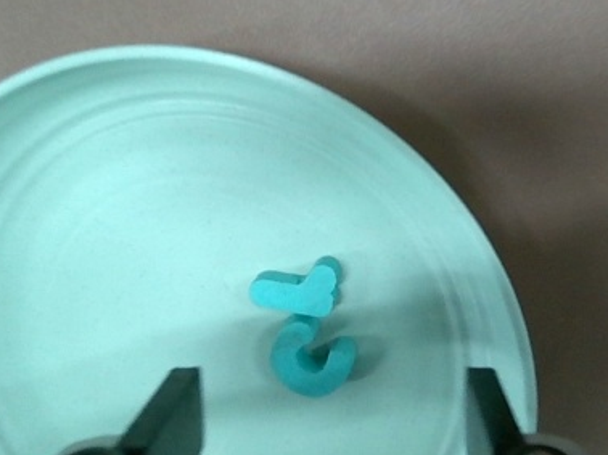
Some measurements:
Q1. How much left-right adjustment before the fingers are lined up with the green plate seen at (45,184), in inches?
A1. For the green plate seen at (45,184): 3.4 in to the left.

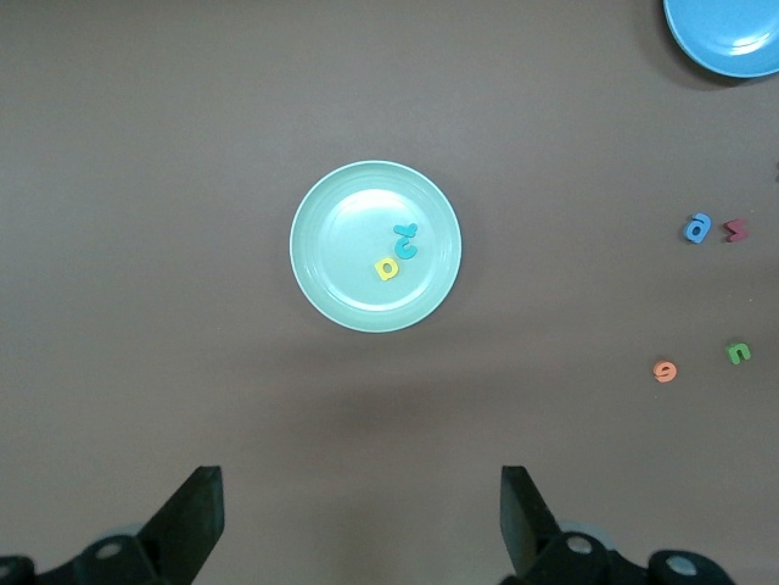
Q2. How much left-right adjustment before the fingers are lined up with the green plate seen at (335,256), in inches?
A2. For the green plate seen at (335,256): 2.3 in to the left.

